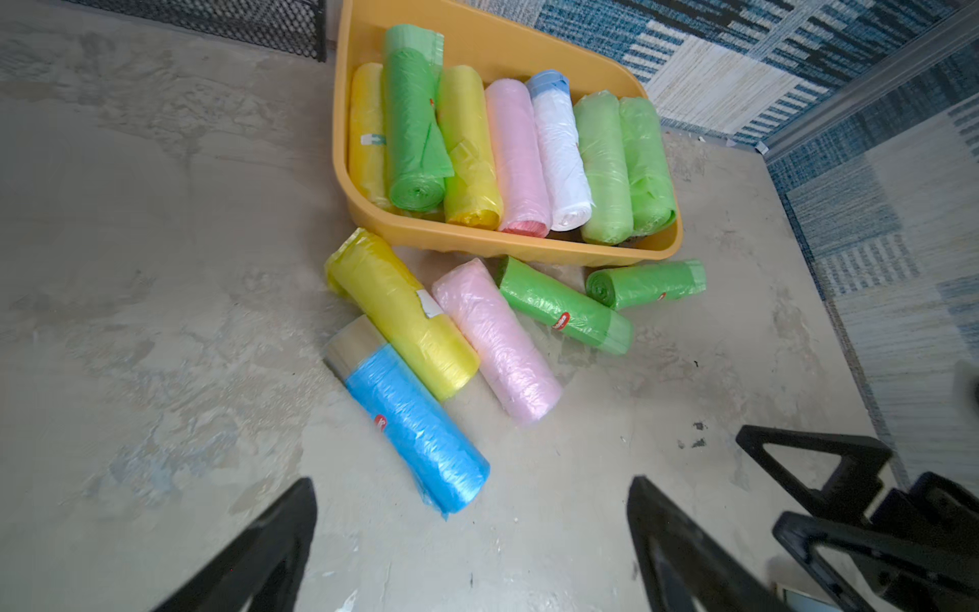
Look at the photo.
Prompt: Wider than 2 cm? I mean the pink roll at [498, 339]. (yes/no)
Response: Yes

Prompt: What's the as-the-crow-flies distance from the long green roll at [561, 306] to the pink roll at [498, 339]?
Response: Approximately 7.5 cm

Prompt: How distant is the storage box at [509, 248] from the end yellow roll at [365, 131]?
Response: Approximately 15.0 cm

Prompt: The length of the pink roll at [498, 339] is what?
Response: Approximately 13.3 cm

Prompt: At what distance from the camera does the pink roll at [498, 339] appear?
Response: Approximately 27.6 cm

